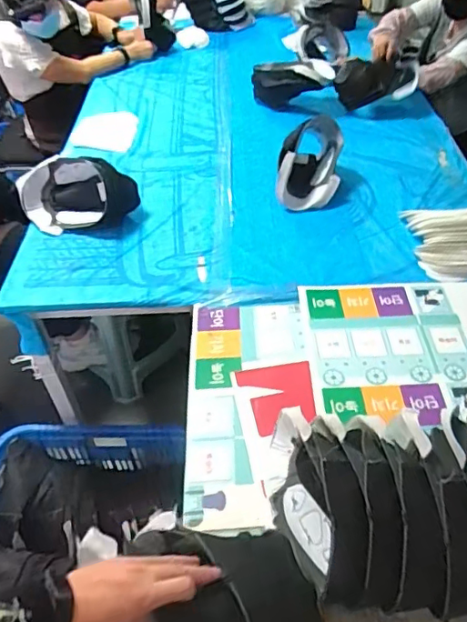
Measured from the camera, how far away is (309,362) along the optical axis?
1.00m

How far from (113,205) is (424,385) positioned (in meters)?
0.87

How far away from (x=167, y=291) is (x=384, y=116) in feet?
3.66

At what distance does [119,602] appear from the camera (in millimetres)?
541

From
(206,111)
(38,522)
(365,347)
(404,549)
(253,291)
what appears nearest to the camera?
(404,549)

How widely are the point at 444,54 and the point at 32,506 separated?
2.05 meters

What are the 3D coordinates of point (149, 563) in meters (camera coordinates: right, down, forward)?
(-0.089, 0.273, 0.586)

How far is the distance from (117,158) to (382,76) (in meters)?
0.98

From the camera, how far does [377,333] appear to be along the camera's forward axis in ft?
3.41

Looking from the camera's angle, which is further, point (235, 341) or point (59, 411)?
point (59, 411)

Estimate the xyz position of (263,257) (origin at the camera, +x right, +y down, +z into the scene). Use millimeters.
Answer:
(72, -126, 1236)

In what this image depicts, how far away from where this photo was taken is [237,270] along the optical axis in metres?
1.21

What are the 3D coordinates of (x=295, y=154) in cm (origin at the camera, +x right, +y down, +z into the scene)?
(16.8, -42.4, 140.4)

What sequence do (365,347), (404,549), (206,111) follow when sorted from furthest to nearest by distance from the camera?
(206,111) → (365,347) → (404,549)

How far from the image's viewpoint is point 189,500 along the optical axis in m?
0.82

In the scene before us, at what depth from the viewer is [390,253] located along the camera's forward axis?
124.5cm

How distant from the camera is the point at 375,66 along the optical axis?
70.04 inches

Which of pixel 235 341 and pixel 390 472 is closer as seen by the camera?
pixel 390 472

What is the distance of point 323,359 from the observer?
3.300 feet

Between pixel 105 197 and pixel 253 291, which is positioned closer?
pixel 253 291

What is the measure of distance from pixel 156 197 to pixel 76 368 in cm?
70.4

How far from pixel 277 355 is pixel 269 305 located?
0.14 metres

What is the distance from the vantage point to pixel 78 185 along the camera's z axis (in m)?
1.35
